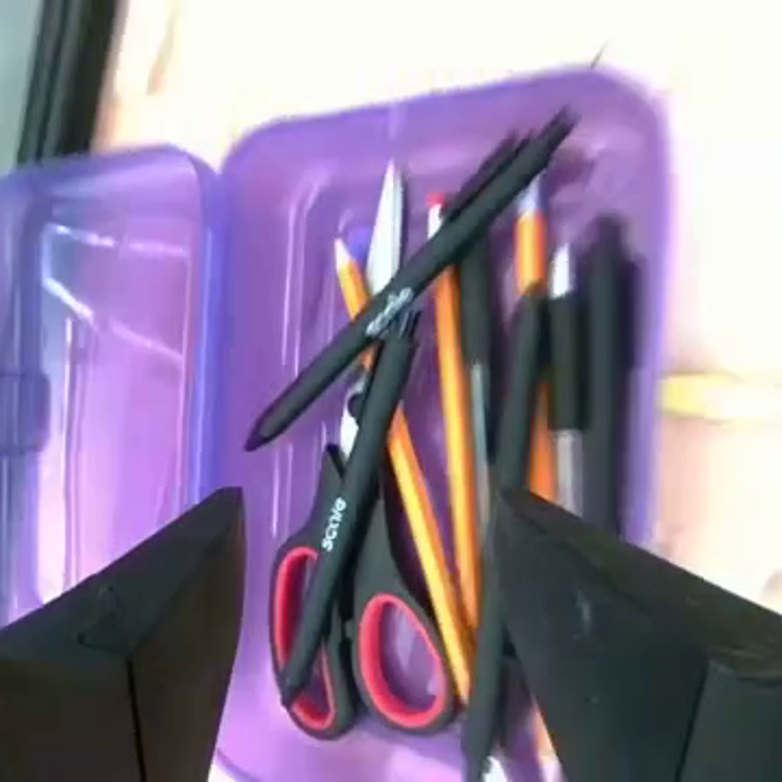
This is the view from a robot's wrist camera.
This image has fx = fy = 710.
gap fingertips the scissors at <355, 683> - 0.150 meters
the slim black pen at <524, 372> depth (from camera) - 0.190 meters
